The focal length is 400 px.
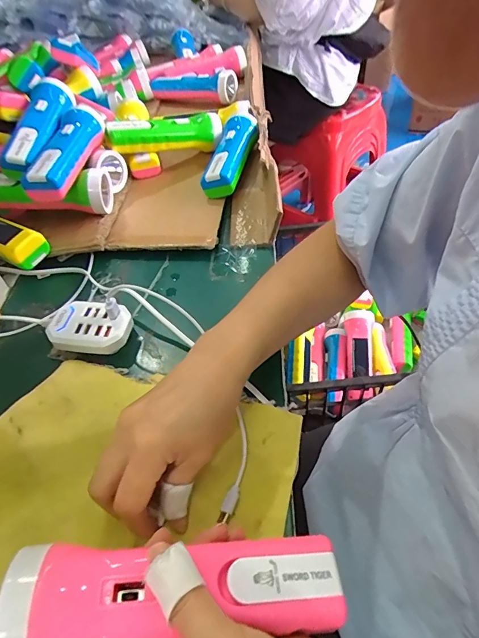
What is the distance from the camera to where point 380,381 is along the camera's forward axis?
1.861 ft

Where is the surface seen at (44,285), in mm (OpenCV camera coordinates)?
(-223, -39, 454)

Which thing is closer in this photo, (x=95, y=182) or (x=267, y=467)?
(x=267, y=467)

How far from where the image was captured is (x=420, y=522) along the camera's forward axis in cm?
32.4

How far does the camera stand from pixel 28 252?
436mm

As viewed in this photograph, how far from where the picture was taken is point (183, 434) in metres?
0.240

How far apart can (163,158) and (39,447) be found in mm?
464

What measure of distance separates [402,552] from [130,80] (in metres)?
0.803

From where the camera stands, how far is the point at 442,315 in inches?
9.67

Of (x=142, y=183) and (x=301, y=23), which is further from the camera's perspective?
(x=301, y=23)

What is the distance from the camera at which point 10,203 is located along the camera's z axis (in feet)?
1.548

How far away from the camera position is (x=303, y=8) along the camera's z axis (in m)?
0.872

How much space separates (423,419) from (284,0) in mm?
920

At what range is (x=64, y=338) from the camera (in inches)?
14.13

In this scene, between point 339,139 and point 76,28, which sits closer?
point 76,28

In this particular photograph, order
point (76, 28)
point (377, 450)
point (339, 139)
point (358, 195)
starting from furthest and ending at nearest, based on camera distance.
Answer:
1. point (339, 139)
2. point (76, 28)
3. point (377, 450)
4. point (358, 195)

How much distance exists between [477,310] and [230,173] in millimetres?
365

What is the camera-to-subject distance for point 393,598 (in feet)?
1.077

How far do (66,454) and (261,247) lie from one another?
0.962ft

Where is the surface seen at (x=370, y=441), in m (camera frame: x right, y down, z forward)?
(0.131, 0.123, 0.397)

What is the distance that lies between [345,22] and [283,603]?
1205 millimetres

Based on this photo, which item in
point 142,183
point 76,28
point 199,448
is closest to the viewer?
point 199,448

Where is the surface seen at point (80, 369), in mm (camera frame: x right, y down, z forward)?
(-139, 44, 348)
